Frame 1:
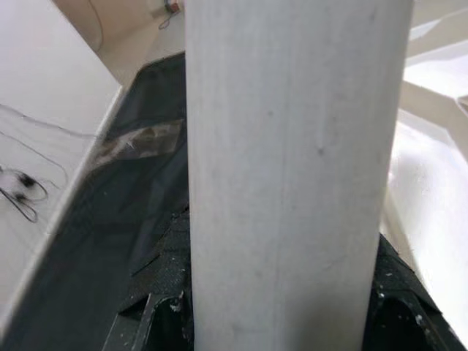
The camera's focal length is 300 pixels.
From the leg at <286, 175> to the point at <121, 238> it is 33.2 centimetres.
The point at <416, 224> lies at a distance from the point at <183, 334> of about 19.6 centimetres.
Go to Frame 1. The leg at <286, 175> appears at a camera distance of 5.1 centimetres.
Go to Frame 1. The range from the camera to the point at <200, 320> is 6.2 centimetres.
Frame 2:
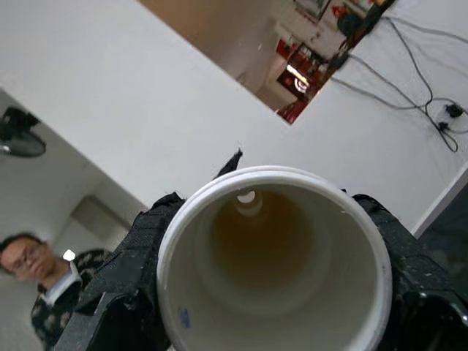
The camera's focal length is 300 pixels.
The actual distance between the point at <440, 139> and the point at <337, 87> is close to 48.1 centimetres.
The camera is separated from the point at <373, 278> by 6.4 centimetres.
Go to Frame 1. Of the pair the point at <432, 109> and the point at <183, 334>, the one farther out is the point at <432, 109>.
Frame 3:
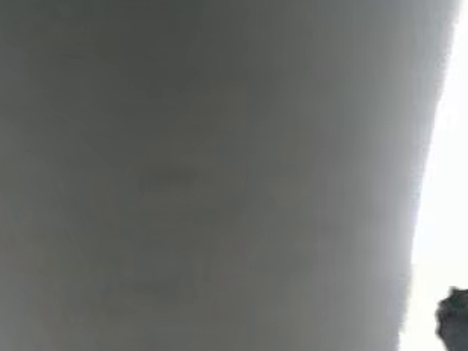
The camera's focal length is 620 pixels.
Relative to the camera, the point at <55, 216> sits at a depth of 4.5 centimetres.
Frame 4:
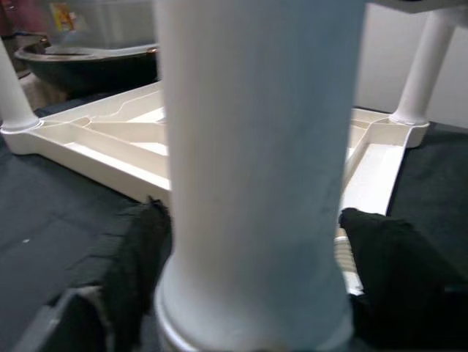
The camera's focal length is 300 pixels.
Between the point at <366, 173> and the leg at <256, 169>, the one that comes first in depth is the leg at <256, 169>.
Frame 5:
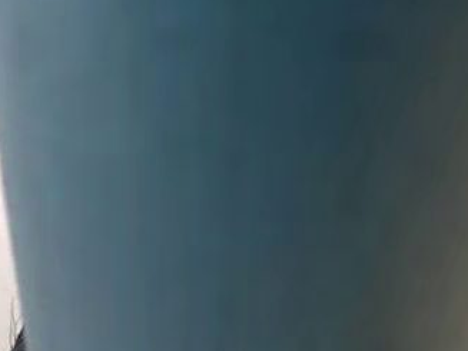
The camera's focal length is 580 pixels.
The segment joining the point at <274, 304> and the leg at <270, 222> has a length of 0.7 centimetres.
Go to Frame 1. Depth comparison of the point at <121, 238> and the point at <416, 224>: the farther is the point at <121, 238>.
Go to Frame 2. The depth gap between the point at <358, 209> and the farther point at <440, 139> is 117.3 centimetres.
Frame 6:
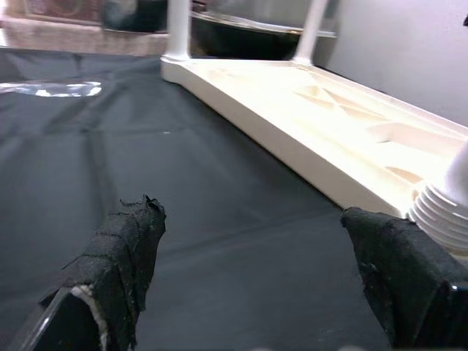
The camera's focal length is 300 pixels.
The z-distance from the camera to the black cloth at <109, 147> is 33.5 centimetres.
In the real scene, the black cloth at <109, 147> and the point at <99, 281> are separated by 30.1 centimetres, point to point.
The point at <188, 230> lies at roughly 25.0 centimetres from the camera.
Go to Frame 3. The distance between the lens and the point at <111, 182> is 4.3 centimetres.
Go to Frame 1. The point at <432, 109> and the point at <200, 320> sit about 27.5 centimetres from each other.
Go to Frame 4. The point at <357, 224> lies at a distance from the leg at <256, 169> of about 5.8 centimetres.
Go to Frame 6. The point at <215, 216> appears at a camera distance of 27.2 centimetres.
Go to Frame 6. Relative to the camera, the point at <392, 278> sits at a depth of 7.8 centimetres.
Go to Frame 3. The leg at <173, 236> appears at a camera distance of 4.6 centimetres.
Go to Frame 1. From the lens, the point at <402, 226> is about 20.4 centimetres away.
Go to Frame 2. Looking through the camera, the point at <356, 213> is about 6.2 centimetres away.
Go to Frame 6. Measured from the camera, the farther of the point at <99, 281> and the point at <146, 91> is the point at <146, 91>.
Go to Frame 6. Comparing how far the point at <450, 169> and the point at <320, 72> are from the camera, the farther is the point at <320, 72>.
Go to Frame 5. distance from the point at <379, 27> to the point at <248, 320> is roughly 2.5 centimetres
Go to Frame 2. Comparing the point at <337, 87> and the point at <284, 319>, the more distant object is the point at <337, 87>.
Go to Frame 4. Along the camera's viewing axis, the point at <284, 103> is 4.8 centimetres out.
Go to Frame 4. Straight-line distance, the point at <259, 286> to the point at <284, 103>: 3.9 centimetres.
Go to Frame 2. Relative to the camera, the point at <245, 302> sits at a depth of 9.3 centimetres.
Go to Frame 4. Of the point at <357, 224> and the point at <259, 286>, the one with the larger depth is the point at <357, 224>.
